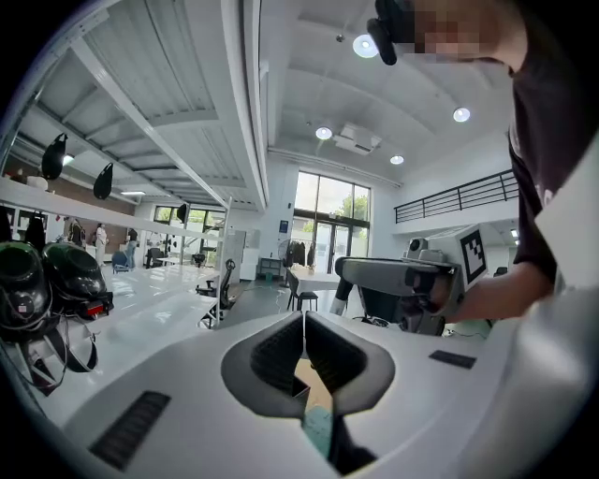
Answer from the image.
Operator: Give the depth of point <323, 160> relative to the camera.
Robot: Around 5.15 m
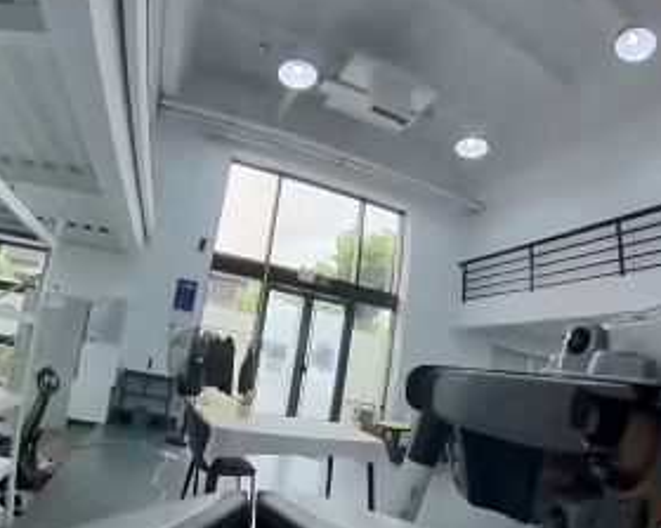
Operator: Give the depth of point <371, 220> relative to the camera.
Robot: Around 7.15 m
